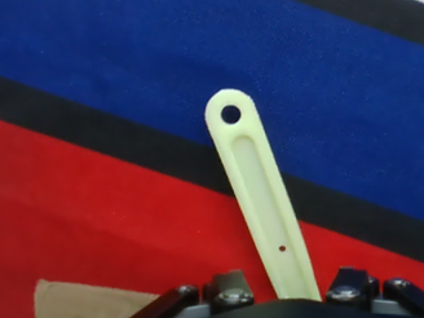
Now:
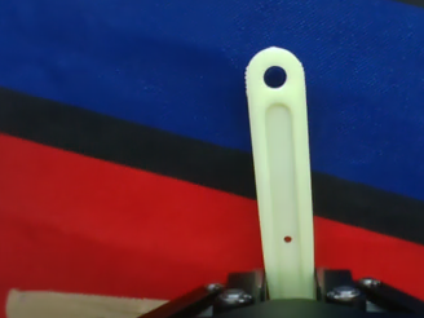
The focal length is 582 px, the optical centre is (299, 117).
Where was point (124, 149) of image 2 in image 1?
[154, 155]
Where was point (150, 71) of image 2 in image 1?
[183, 87]
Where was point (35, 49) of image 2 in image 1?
[83, 62]
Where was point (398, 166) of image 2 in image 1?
[399, 186]
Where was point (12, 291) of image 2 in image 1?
[41, 281]
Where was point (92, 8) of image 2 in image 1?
[137, 29]
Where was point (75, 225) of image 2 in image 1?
[104, 222]
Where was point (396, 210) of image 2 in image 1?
[395, 226]
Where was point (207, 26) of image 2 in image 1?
[236, 51]
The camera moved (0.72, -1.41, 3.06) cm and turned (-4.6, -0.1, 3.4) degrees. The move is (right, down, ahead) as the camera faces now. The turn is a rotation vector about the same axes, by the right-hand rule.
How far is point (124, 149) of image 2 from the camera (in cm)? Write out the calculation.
Same point in image 1: (154, 155)
Lens distortion: small
Without the rotation = (154, 155) rotated by (4.6, 0.1, -3.4) degrees = (157, 117)
Shift in x = 157 - 124 = 33 px
Pixels from centre = 157 - 299 = -142 px
Depth = (focal length * move right - pixels from centre * move ahead) / shift = (582 * 0.72 - (-142) * 3.06) / 33 = (419.04 - (-434.52)) / 33 = 853.56 / 33 = 25.9 cm
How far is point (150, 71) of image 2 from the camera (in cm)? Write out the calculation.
Same point in image 1: (183, 87)
Lens distortion: small
Without the rotation = (183, 87) rotated by (4.6, 0.1, -3.4) degrees = (180, 47)
Shift in x = 180 - 150 = 30 px
Pixels from centre = 180 - 299 = -119 px
Depth = (focal length * move right - pixels from centre * move ahead) / shift = (582 * 0.72 - (-119) * 3.06) / 30 = (419.04 - (-364.14)) / 30 = 783.18 / 30 = 26.1 cm
